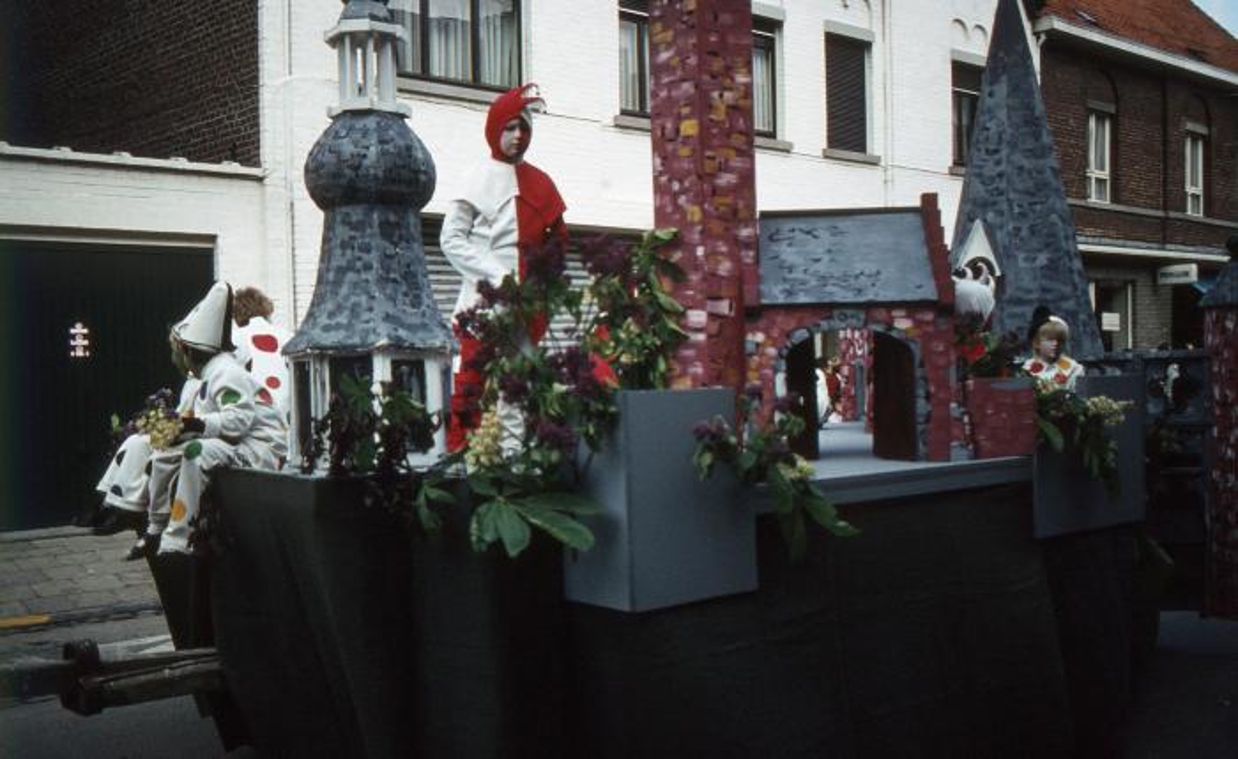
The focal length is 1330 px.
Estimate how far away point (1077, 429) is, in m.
4.008
